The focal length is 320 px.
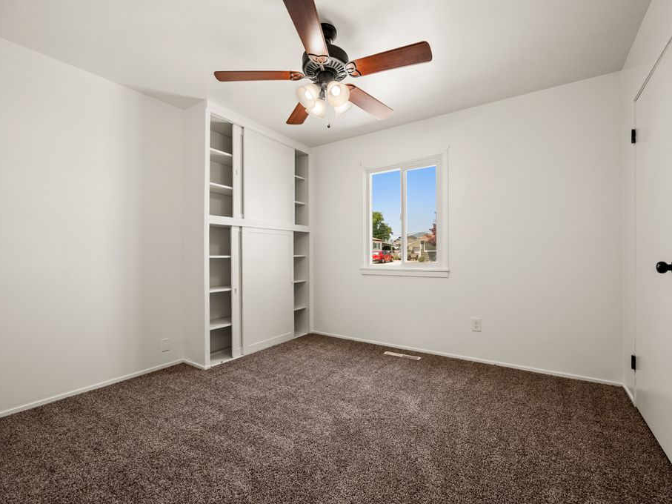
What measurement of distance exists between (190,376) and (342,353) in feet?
4.63

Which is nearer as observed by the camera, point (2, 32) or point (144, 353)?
point (2, 32)

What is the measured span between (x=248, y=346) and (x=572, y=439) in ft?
8.96

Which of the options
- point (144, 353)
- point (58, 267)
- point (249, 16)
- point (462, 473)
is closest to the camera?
point (462, 473)

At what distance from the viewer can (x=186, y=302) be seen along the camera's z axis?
310 cm

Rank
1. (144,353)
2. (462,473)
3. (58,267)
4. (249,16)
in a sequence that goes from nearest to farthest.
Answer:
(462,473) → (249,16) → (58,267) → (144,353)

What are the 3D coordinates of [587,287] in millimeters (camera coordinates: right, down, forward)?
(2007, 287, 2414)

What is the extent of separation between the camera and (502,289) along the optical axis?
2796mm

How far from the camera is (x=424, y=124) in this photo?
10.7 feet

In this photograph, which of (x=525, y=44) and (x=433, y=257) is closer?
(x=525, y=44)

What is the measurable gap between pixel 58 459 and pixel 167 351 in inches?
54.4

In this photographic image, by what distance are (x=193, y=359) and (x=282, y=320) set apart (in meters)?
1.01

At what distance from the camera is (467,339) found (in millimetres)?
2977

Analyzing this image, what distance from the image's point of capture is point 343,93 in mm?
1807

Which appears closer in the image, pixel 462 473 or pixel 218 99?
pixel 462 473

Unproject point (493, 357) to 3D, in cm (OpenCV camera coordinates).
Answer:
(146, 97, 284)

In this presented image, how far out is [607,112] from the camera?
2.33 m

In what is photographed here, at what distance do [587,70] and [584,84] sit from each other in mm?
160

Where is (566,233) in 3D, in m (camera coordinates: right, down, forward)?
(1.90, -0.16, 2.51)

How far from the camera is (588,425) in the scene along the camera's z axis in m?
1.78

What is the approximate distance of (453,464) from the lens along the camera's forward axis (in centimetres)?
149

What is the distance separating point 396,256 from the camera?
361 centimetres

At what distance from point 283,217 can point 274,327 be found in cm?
127
